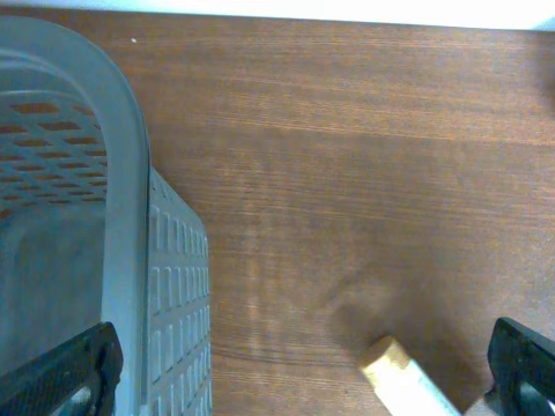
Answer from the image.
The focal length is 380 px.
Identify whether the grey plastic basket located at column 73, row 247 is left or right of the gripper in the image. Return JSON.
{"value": "left"}
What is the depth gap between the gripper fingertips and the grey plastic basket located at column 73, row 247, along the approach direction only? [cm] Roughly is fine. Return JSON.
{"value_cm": 29}
